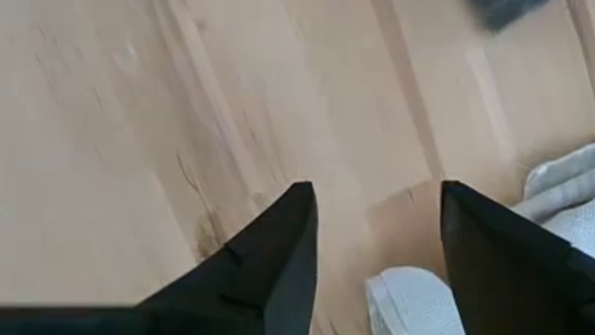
<question>Could you figure out which of the spot at pixel [471, 172] and the spot at pixel [571, 226] is farther away?</question>
<answer>the spot at pixel [471, 172]</answer>
<question>Could you figure out which of the spot at pixel [16, 271] and the spot at pixel [540, 117] is farther away?</question>
<answer>the spot at pixel [540, 117]</answer>
<question>Could you figure out which of the spot at pixel [554, 108] and the spot at pixel [176, 63] is farther away?</question>
<answer>the spot at pixel [554, 108]</answer>
